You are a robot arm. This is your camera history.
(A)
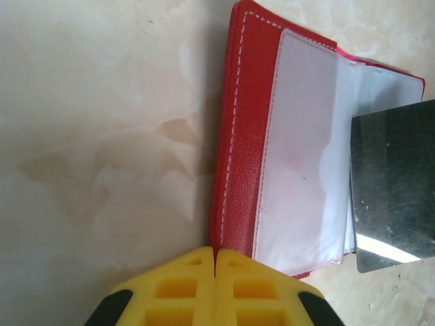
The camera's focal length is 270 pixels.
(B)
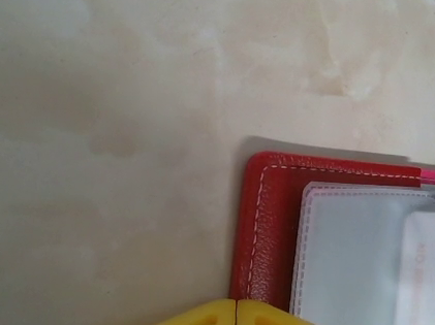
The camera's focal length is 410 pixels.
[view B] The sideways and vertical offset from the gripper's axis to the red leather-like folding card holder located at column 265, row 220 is 7 mm right and 21 mm up.
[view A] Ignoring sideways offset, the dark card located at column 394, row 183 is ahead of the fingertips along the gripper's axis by 39 mm.
